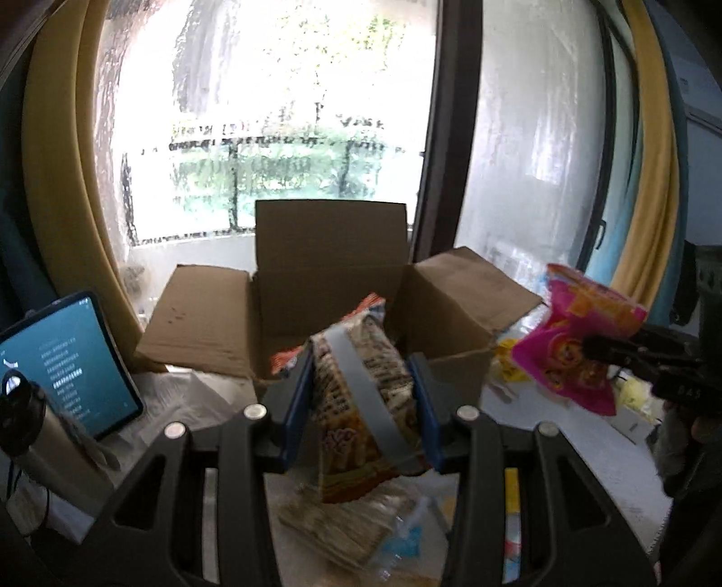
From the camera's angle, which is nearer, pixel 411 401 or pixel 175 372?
pixel 411 401

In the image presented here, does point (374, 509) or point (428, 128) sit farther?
point (428, 128)

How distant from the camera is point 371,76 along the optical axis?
1.206ft

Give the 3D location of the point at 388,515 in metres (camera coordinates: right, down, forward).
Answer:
(0.026, 0.190, 0.176)

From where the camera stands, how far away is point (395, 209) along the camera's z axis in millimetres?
477

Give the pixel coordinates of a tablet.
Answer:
(68, 361)

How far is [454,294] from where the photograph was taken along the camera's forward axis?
0.399m

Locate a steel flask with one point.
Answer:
(41,434)

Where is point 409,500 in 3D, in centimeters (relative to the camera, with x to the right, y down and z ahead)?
(4.5, 18.4, 18.9)

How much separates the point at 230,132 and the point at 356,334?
401 millimetres

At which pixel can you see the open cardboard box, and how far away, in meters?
(334, 280), 0.457 meters

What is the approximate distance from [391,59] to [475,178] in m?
0.290

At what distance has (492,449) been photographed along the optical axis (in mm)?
59

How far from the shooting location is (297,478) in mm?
251

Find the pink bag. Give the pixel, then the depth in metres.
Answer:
(582,343), 0.146 metres

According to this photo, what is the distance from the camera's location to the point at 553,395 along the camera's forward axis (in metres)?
0.377

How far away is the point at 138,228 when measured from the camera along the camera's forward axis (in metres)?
0.357

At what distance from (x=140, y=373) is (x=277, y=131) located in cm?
43.4

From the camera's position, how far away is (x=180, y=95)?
27.6cm

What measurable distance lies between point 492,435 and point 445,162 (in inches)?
18.93
